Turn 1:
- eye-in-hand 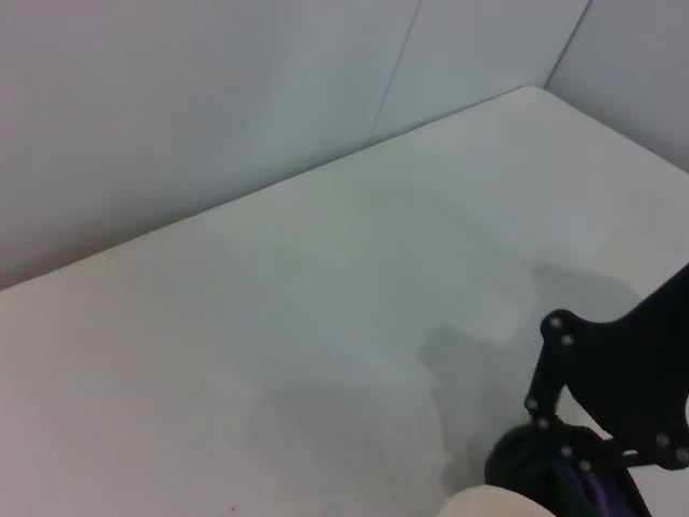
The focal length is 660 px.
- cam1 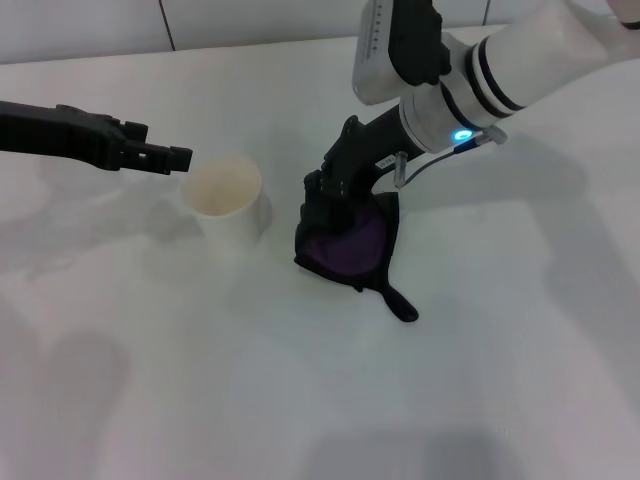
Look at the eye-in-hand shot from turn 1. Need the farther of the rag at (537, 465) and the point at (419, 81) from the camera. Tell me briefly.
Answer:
The point at (419, 81) is further.
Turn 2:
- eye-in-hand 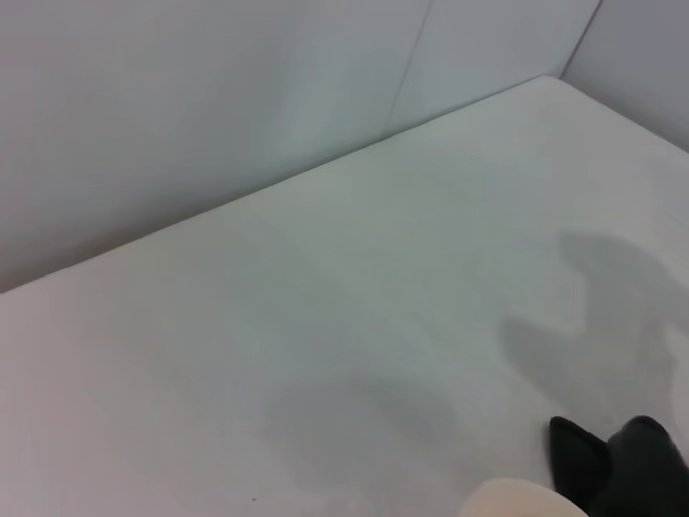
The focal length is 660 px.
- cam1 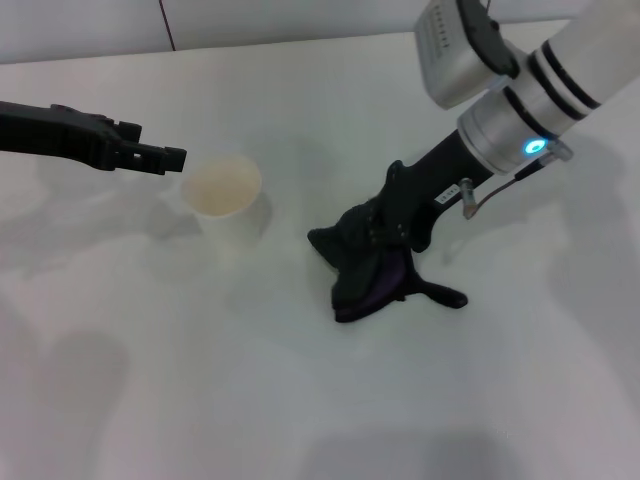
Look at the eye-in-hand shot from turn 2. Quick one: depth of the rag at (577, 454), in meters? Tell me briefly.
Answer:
It's roughly 0.369 meters from the lens.
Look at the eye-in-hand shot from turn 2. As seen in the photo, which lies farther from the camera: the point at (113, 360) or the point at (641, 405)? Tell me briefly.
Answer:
My answer is the point at (641, 405).
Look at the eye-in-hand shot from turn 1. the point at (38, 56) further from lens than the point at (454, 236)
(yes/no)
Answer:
No
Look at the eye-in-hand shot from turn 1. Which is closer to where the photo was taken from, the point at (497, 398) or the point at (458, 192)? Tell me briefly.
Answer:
The point at (497, 398) is nearer the lens.
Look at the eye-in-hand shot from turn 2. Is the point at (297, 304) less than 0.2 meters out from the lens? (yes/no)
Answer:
No
